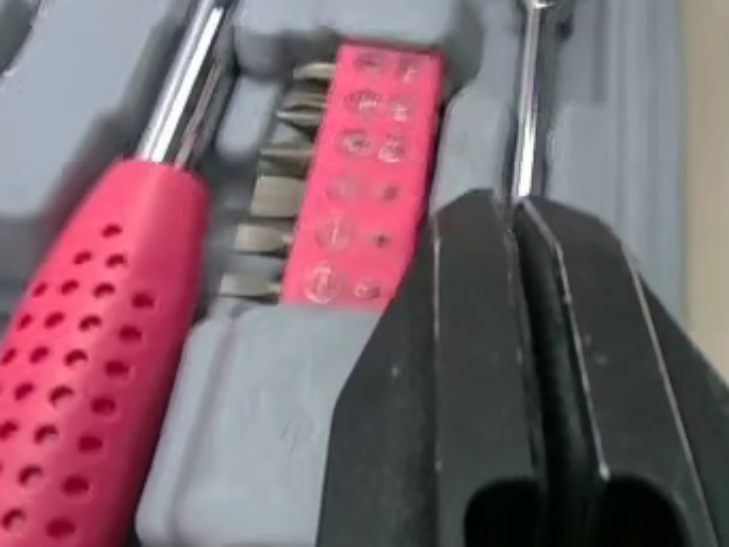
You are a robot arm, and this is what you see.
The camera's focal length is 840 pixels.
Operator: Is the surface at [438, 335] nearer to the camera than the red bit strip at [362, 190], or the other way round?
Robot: surface at [438, 335]
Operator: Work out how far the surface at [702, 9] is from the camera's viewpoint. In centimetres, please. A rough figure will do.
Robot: 16
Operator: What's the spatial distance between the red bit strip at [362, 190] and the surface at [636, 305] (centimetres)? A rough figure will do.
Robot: 6
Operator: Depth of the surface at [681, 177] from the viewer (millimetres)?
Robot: 115
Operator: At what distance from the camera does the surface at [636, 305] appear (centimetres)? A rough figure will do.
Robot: 7
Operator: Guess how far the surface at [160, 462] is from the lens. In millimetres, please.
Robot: 101
